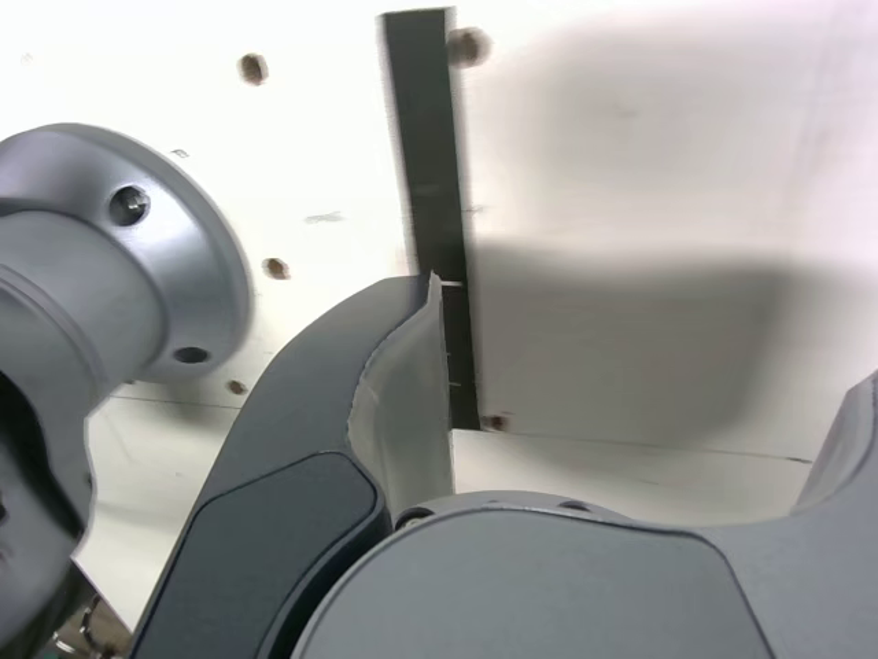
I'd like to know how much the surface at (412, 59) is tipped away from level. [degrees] 1 deg
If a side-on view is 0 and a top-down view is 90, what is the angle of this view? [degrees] 53 deg
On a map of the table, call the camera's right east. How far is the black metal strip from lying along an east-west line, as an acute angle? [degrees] 84 deg
